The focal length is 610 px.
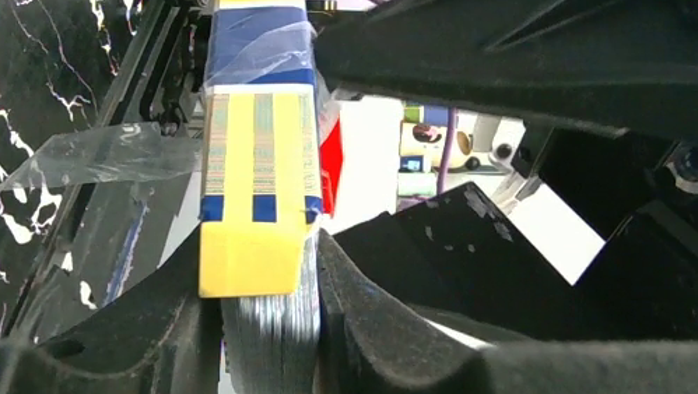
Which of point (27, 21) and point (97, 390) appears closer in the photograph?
point (97, 390)

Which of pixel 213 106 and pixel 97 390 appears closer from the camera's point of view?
pixel 97 390

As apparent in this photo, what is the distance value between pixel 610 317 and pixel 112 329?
0.168m

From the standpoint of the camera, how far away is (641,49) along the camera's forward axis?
134 millimetres

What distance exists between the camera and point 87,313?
0.360 m

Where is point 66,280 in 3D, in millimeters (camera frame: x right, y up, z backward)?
(-163, -48, -335)

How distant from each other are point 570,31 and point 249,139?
76mm

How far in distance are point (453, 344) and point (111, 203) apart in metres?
0.345

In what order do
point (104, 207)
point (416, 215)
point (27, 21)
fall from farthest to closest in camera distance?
point (104, 207)
point (27, 21)
point (416, 215)

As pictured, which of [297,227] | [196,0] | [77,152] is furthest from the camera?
[196,0]

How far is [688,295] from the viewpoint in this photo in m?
0.178

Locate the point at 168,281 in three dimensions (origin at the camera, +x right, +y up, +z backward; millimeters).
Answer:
(-30, -14, -99)

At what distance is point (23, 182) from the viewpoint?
0.277 m

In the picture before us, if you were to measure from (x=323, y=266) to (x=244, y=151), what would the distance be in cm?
2.5

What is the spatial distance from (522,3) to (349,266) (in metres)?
0.075

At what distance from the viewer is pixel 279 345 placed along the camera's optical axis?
0.102 meters

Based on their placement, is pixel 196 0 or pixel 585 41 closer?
pixel 585 41

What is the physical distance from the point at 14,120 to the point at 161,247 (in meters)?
0.213

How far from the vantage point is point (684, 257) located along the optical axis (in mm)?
175

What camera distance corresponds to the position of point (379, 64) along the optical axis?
13.0cm

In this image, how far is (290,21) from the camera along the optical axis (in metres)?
0.128

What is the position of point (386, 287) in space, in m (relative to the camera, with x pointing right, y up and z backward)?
(0.011, -0.029, -0.200)

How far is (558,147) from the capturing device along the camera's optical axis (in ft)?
0.691
